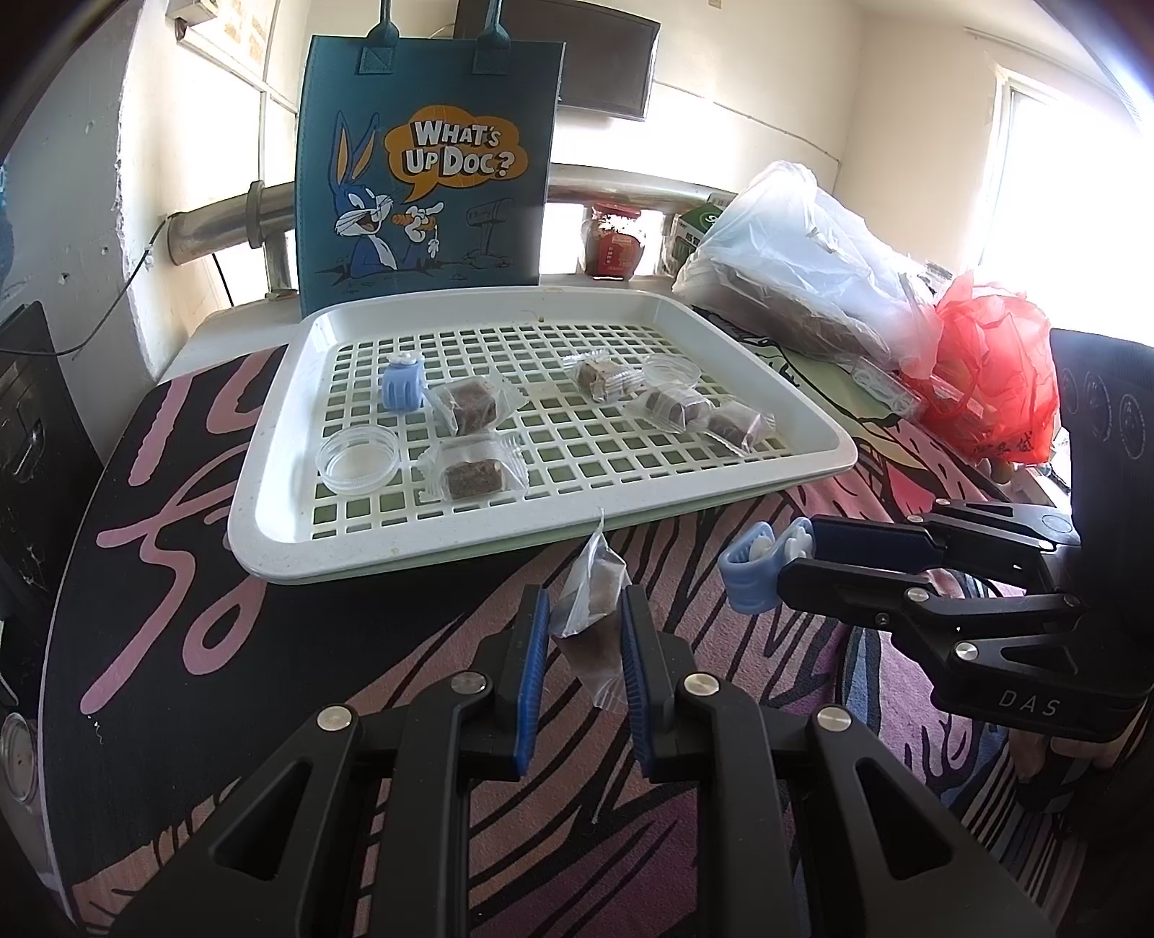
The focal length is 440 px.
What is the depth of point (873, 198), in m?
1.609
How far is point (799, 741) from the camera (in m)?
0.065
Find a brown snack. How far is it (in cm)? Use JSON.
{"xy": [467, 480], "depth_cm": 17.9}
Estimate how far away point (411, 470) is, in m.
0.197
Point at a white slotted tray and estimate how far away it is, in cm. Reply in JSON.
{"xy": [595, 460], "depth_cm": 22.0}
